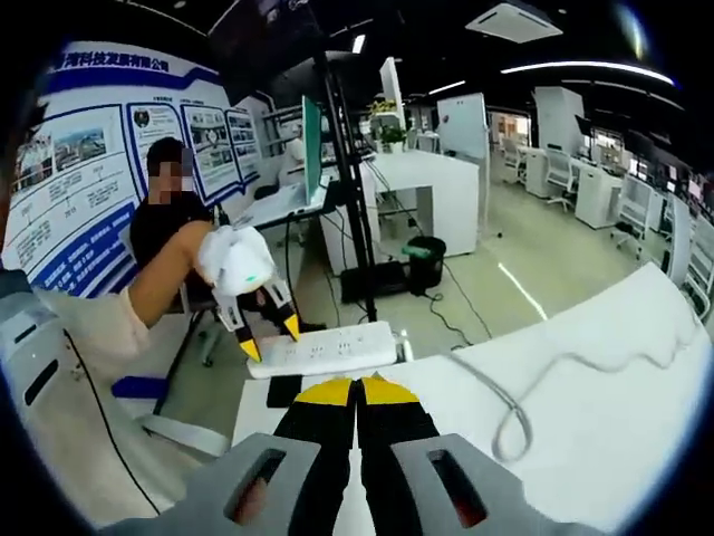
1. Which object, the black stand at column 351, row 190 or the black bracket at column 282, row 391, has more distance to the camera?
the black stand
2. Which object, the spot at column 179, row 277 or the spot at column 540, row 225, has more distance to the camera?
the spot at column 540, row 225
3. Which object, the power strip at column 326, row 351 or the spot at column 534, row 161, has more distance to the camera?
the spot at column 534, row 161
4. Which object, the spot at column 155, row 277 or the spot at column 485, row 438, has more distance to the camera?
the spot at column 155, row 277
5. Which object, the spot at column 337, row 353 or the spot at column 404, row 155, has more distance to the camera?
the spot at column 404, row 155
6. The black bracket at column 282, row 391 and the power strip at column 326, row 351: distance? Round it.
about 3in
